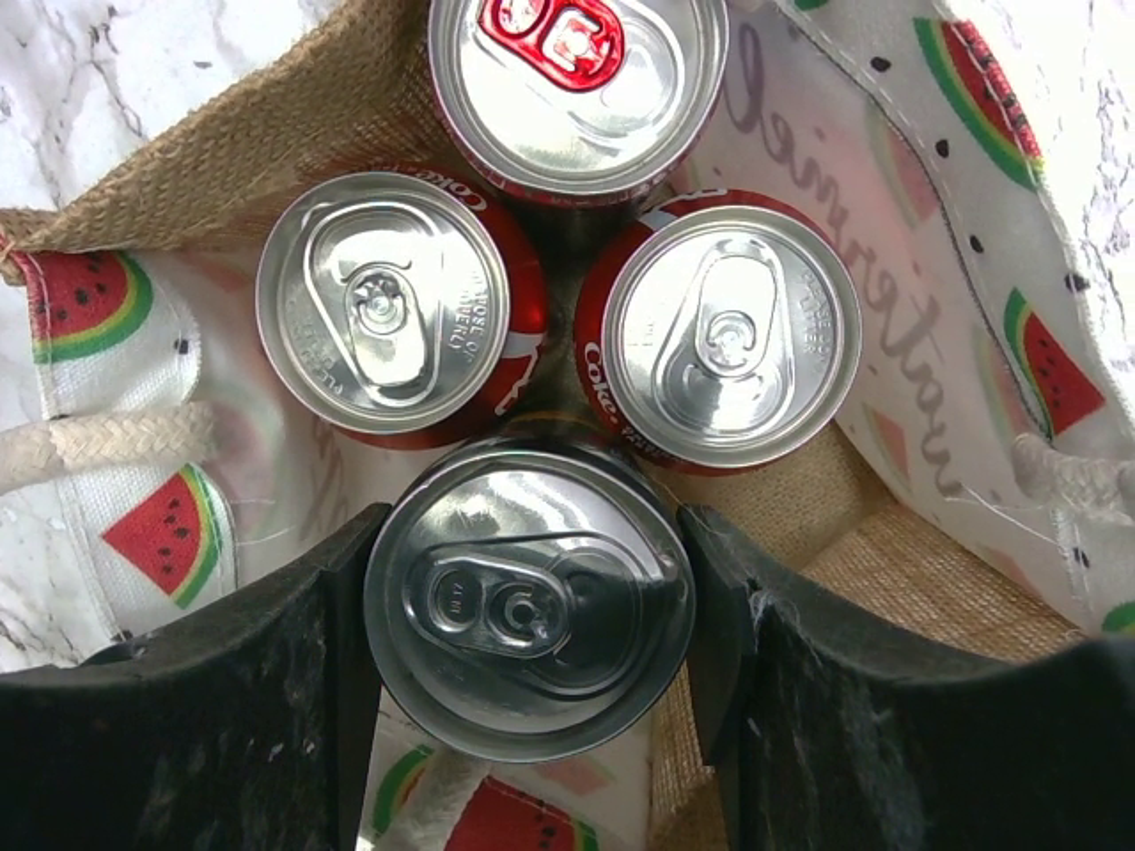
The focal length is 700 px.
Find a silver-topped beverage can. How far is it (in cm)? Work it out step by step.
Position in the image: (529, 532)
Edges: (372, 650), (682, 542)
Span in the image = √((682 - 372)² + (650 - 542)²) = 328 px
Actual span ≈ 5.4 cm
Depth = focal length × actual span / span in the image = 700 × 5.4 / 328 = 11.5 cm
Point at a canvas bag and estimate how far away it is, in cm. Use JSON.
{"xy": [195, 160], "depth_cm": 12.2}
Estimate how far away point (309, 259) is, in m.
0.14
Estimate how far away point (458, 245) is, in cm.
13.8
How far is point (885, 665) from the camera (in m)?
0.06
